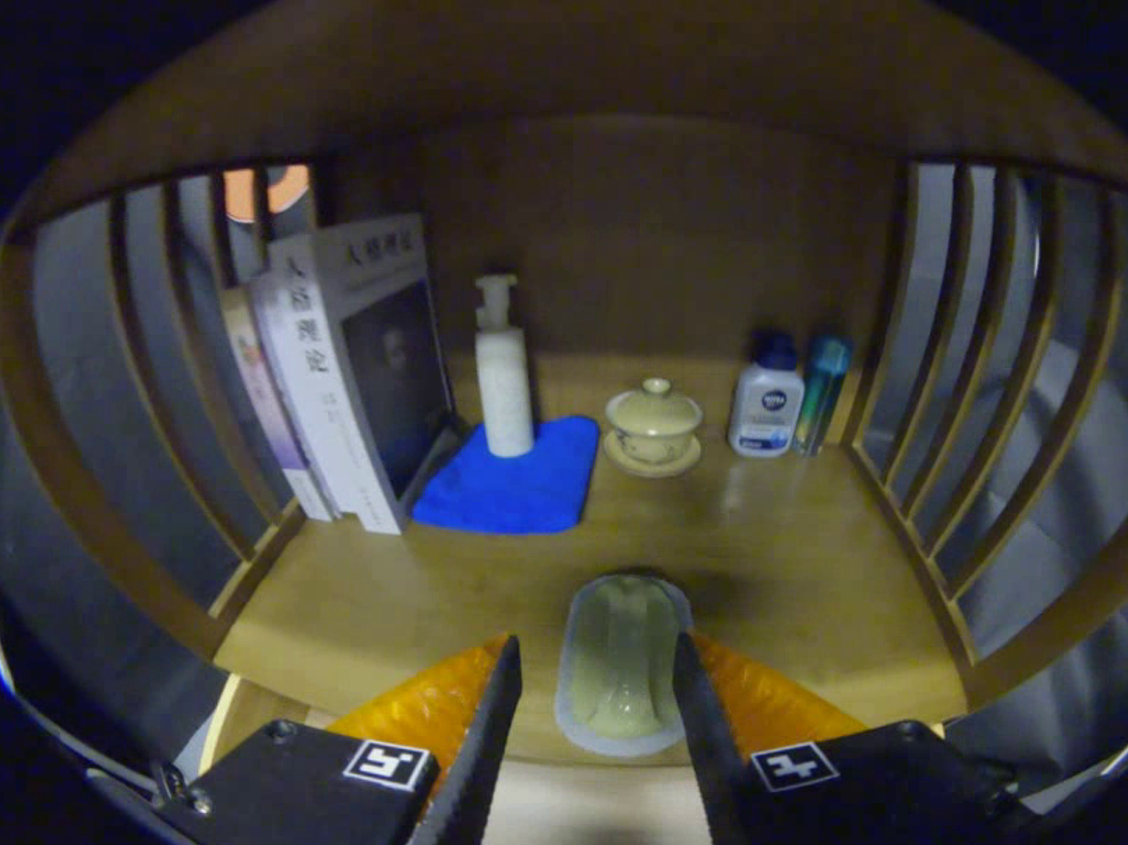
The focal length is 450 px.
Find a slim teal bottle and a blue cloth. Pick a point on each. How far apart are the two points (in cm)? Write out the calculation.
Slim teal bottle: pixel (827, 361), depth ≈ 36.5 cm
Blue cloth: pixel (492, 494), depth ≈ 35.7 cm
Offset in the image plane ≈ 32.3 cm
Depth offset = 36.5 - 35.7 = 0.8 cm
Total distance = √(offset in the image plane² + depth offset²) = √(32.3² + 0.8²) = 32.3 cm
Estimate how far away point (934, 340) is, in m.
0.266
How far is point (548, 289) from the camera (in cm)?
36.4
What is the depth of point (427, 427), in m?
0.385
